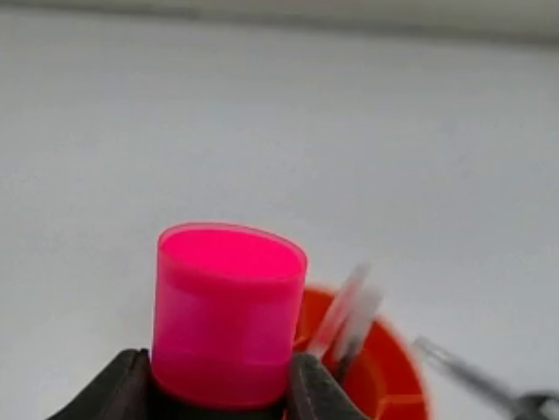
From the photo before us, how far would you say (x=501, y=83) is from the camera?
77.8 cm

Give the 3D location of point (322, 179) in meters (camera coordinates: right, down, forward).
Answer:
(0.036, -0.025, 0.622)

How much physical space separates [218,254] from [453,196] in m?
0.564

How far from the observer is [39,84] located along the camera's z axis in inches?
22.91

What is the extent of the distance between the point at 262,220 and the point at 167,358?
1.470 ft

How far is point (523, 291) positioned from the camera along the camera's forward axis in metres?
0.626

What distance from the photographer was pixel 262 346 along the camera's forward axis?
12.7 cm

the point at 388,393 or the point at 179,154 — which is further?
the point at 179,154

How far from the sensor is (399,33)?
30.28 inches

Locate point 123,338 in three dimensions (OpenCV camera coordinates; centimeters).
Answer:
(-10.8, 8.9, 48.3)

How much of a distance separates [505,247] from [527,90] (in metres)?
0.220

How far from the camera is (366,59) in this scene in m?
0.729

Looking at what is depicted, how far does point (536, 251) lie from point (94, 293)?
40.0 centimetres

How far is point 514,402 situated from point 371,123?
281mm

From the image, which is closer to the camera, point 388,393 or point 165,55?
point 388,393

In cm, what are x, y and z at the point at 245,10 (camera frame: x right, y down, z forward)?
(-3.3, -19.1, 71.0)

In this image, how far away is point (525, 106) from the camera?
0.770 meters

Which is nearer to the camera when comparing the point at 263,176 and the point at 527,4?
the point at 263,176

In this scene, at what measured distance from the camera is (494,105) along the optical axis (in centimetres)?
75.5

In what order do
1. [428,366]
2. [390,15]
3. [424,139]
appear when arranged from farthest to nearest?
[390,15]
[424,139]
[428,366]

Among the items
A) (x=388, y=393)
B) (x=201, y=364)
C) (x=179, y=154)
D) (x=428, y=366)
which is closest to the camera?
(x=201, y=364)

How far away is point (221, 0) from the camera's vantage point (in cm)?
69.3
